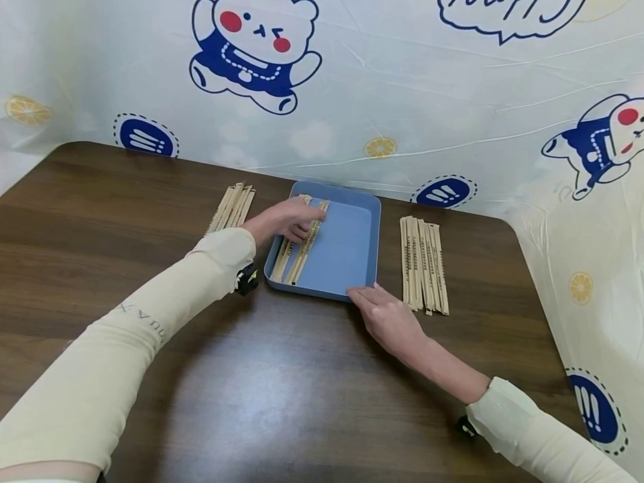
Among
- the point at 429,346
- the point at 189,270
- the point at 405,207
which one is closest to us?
the point at 189,270

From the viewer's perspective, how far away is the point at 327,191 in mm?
699

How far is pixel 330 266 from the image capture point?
57.2cm

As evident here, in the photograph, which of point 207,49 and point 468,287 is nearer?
point 207,49

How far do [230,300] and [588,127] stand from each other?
0.694m

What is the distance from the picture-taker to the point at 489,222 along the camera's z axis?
0.741m

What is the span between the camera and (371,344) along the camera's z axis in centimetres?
50.0

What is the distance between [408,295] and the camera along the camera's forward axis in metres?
0.559

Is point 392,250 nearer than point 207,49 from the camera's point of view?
No

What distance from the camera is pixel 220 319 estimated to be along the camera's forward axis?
19.26 inches

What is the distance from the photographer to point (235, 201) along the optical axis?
0.640 meters

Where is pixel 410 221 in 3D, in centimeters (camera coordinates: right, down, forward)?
(19.2, -4.8, 67.3)

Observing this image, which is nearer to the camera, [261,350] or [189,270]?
[189,270]

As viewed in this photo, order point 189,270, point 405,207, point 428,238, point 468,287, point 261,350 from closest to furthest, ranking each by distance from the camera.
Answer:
point 189,270
point 261,350
point 468,287
point 428,238
point 405,207

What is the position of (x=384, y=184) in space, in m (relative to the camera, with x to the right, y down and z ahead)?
(0.140, -0.142, 0.694)

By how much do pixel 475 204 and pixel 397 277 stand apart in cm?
30.8

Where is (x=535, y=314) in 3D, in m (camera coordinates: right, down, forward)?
(0.410, 0.156, 0.575)

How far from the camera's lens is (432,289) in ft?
1.876

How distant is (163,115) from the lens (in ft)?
2.026

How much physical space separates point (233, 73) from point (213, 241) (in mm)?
328

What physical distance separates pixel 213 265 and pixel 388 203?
0.493m

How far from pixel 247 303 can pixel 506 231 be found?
2.019 ft

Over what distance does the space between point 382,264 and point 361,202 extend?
0.585ft
